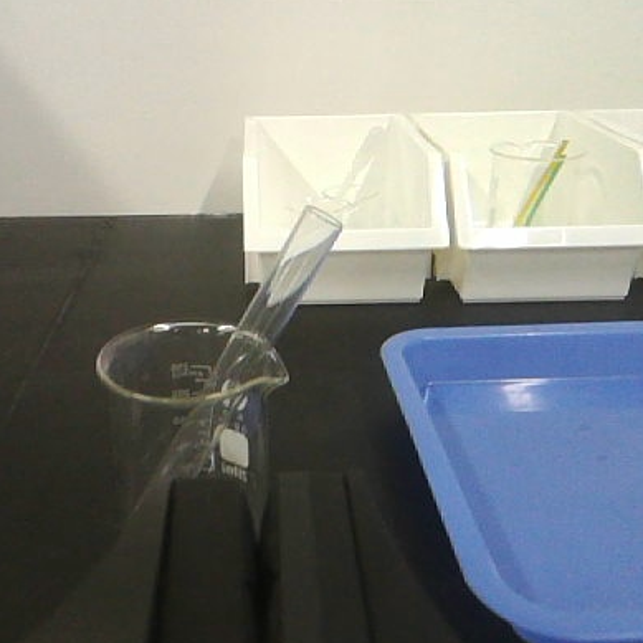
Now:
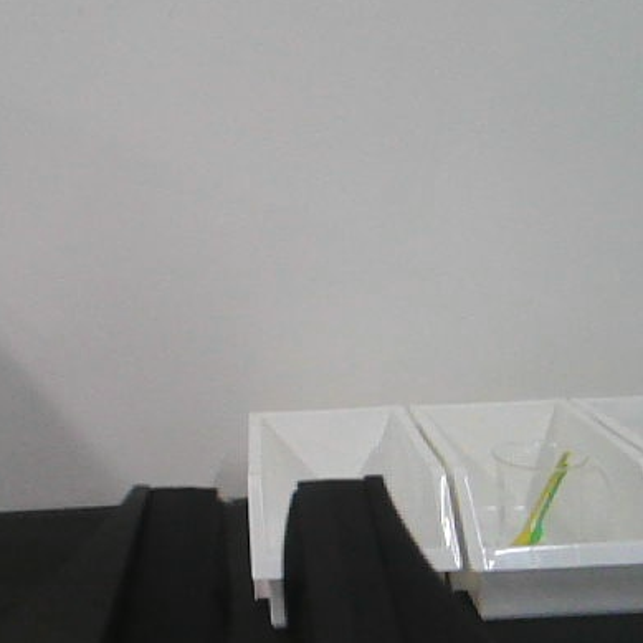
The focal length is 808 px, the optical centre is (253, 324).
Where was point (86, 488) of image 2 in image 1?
[79, 194]
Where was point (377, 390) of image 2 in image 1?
[377, 101]
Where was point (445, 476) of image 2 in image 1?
[441, 163]
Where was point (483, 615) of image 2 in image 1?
[464, 298]
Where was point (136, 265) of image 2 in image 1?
out of view
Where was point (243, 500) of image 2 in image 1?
[236, 210]
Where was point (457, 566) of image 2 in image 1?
[444, 243]
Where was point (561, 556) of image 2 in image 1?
[547, 236]
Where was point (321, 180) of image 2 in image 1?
out of view
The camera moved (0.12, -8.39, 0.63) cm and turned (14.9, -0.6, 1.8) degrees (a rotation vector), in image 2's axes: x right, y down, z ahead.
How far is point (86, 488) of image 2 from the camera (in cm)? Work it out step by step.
Same point in image 1: (79, 194)
Lens distortion: small
Without the rotation = (79, 194) rotated by (-14.9, 0.6, -1.8) degrees = (88, 411)
Shift in y = 411 - 488 = -77 px
Pixels from centre = 411 - 324 = 87 px
Depth = (focal length · move down - pixels from centre · move ahead) / shift = (808 · (-8.39) - 87 · 0.63) / (-77) = (-6779.12 - 54.81) / (-77) = -6833.93 / (-77) = 88.8 cm
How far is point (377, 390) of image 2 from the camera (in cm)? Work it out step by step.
Same point in image 1: (377, 101)
Lens distortion: small
Without the rotation = (377, 101) rotated by (-14.9, 0.6, -1.8) degrees = (377, 313)
Shift in y = 313 - 390 = -77 px
Pixels from centre = 313 - 324 = -11 px
Depth = (focal length · move down - pixels from centre · move ahead) / shift = (808 · (-8.39) - (-11) · 0.63) / (-77) = (-6779.12 - (-6.93)) / (-77) = -6772.19 / (-77) = 88.0 cm
